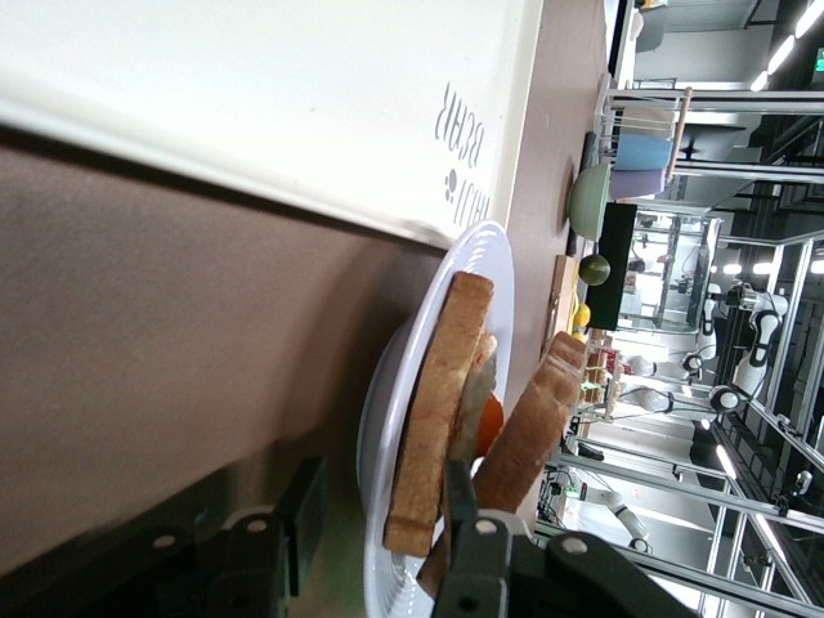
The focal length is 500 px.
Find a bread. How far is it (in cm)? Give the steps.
Location: (419, 470)
Edges: (401, 551), (470, 274)
Size in the image = sqrt((470 - 401)**2 + (551 - 274)**2) = 285 px
True size ~ 11.4 cm
Distance = focal length * true size / size in the image = 500 * 11.4 / 285 = 20.0 cm
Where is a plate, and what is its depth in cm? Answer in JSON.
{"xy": [482, 251], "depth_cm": 26.0}
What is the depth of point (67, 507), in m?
0.10
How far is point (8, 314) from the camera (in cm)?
8.7
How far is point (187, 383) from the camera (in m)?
0.13
